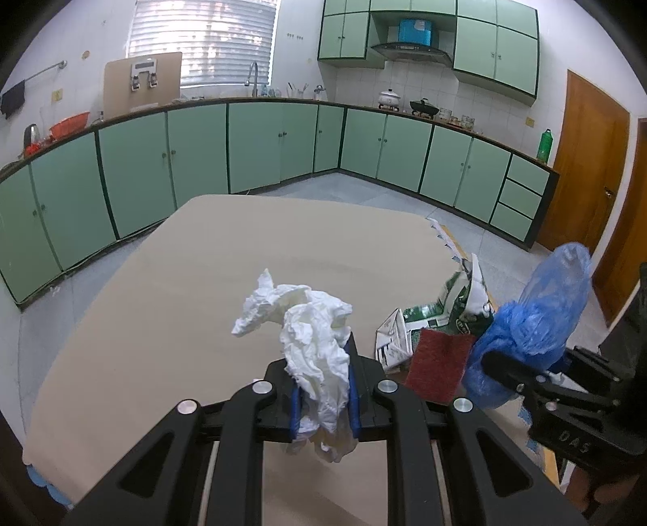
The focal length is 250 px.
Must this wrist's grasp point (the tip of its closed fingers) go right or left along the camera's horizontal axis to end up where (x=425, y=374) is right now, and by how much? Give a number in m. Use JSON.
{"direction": "right", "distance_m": 0.071}

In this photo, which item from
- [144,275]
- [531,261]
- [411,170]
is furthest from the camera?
[411,170]

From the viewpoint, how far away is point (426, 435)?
53 mm

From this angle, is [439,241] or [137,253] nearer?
[137,253]

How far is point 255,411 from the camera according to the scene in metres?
0.07

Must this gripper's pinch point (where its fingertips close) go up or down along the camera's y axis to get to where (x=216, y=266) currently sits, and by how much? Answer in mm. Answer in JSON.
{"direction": "up", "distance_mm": 46}

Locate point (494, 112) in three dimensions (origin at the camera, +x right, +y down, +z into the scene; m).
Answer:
(1.662, -1.595, 1.582)

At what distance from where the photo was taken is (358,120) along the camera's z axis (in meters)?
2.08

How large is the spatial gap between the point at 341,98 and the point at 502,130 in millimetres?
1919

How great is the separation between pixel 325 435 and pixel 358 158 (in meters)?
2.57

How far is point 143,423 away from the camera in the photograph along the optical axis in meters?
0.13

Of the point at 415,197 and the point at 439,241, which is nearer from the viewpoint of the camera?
the point at 439,241

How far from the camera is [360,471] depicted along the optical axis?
0.442ft

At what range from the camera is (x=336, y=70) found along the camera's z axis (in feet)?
7.51

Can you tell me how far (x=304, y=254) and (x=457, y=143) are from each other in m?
2.03

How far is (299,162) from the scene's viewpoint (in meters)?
2.02

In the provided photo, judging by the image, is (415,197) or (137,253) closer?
(137,253)

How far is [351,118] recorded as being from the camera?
2119 millimetres

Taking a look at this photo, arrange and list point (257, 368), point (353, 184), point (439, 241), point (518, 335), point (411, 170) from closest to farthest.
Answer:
1. point (518, 335)
2. point (257, 368)
3. point (439, 241)
4. point (411, 170)
5. point (353, 184)

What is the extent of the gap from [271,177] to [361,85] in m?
1.74

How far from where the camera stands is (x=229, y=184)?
160.1 cm

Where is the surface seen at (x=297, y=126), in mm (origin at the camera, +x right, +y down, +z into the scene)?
(-220, -1239, 1787)

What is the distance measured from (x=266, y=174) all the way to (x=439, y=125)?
59.75 inches

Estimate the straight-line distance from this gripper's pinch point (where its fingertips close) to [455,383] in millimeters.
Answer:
97

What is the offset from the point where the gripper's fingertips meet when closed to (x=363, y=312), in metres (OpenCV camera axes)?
(0.043, 0.004, 0.130)

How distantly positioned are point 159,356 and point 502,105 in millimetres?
2862

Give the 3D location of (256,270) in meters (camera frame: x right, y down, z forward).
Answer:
(-0.082, -0.006, 0.298)
